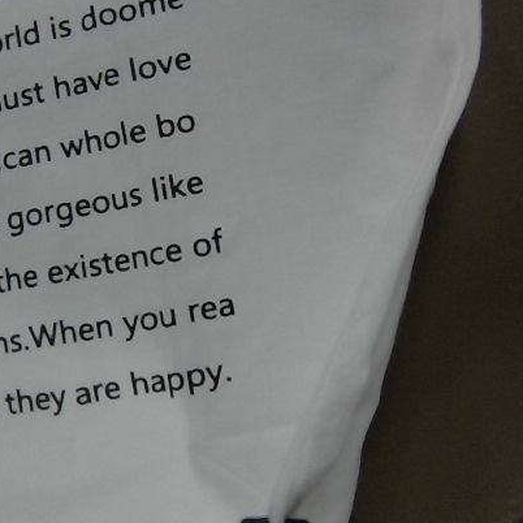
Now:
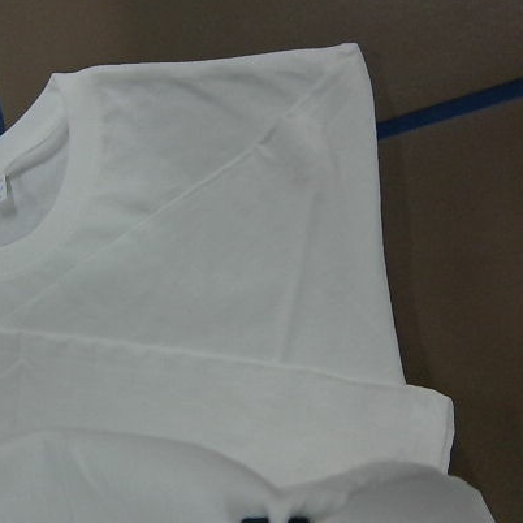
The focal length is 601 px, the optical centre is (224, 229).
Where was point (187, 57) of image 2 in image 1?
out of view
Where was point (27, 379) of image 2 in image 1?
out of view
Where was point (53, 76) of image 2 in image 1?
out of view
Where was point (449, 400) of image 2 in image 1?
out of view
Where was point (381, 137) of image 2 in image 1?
out of view
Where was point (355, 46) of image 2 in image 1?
out of view
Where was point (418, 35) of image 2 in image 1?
out of view
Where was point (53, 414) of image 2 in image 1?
out of view
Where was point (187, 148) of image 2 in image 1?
out of view
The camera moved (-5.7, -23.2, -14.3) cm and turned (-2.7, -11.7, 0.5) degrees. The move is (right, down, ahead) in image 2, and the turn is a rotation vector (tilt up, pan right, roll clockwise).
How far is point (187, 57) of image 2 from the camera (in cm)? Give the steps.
Match in image 1: out of view, so can't triangulate
Estimated depth ~ 39.6 cm
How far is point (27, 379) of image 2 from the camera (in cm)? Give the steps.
Match in image 1: out of view, so can't triangulate
Estimated depth ~ 44.1 cm
